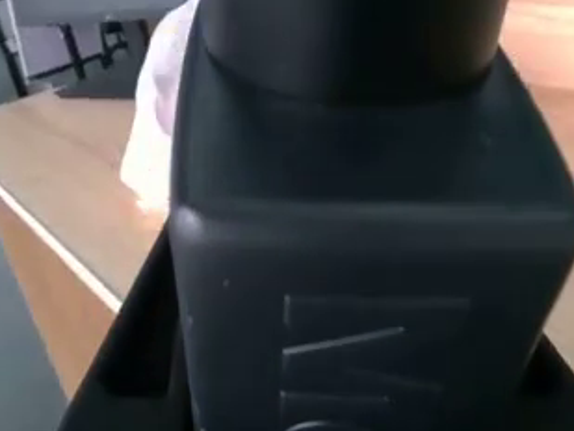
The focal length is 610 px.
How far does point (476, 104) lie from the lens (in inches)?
2.55

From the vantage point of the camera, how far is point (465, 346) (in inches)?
2.41

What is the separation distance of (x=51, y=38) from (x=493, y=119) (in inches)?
58.39

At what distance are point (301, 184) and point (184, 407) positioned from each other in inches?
1.51

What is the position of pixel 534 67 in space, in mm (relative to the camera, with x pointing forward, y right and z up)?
(705, 277, 165)

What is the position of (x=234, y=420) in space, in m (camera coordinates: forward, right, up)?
(0.068, -0.006, -0.023)

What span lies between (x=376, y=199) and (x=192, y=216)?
0.02 metres

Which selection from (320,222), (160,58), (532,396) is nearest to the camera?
(320,222)

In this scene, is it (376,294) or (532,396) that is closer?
(376,294)

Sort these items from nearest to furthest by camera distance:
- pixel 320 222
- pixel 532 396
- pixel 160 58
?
pixel 320 222
pixel 532 396
pixel 160 58

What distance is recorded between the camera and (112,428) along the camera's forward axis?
0.243ft

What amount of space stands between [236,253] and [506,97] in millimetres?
34

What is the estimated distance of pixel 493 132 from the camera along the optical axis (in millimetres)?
61

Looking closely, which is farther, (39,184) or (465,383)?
(39,184)

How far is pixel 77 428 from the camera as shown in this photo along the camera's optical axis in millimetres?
74

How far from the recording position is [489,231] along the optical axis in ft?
0.18

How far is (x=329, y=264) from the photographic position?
54 mm

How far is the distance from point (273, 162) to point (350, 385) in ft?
0.08

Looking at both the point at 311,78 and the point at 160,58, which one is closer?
the point at 311,78

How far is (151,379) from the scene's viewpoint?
0.08 metres

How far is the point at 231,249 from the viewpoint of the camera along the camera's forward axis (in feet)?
0.17

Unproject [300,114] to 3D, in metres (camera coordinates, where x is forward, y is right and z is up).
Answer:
(0.061, 0.001, 0.010)

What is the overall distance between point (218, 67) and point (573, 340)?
1.011 feet
